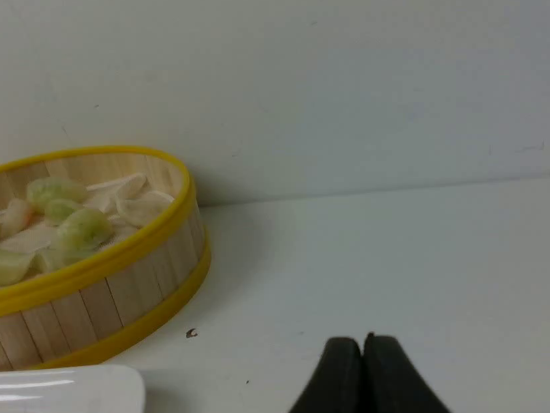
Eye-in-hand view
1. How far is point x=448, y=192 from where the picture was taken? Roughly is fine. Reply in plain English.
23 inches from the camera.
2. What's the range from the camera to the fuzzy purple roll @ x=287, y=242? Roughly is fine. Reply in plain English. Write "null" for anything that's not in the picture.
null
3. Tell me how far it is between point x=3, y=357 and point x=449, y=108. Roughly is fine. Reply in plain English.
That's roughly 17 inches.
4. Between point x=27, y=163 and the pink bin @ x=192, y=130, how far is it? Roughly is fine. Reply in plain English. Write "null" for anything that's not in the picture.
null
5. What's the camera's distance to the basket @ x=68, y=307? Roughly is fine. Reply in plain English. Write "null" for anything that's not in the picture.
It's roughly 16 inches from the lens.
